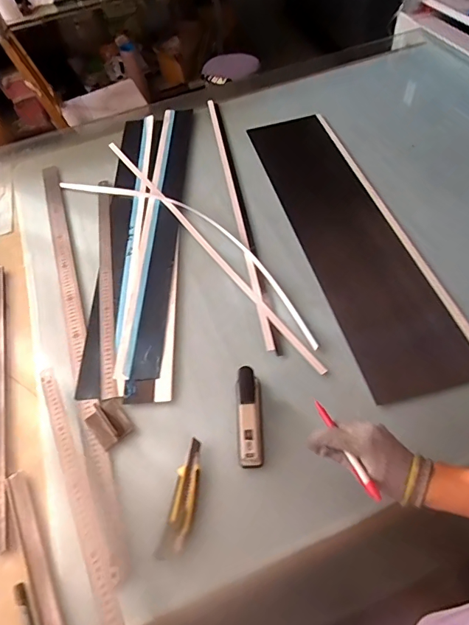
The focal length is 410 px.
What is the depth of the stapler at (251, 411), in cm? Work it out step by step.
Endpoints: (246, 366), (251, 468)
True size ≈ 16.3 cm
Apparent size = sqrt((251 - 246)^2 + (468 - 366)^2) = 102 px
Distance from the camera = focal length * true size / apparent size = 410 * 16.3 / 102 = 65.5 cm
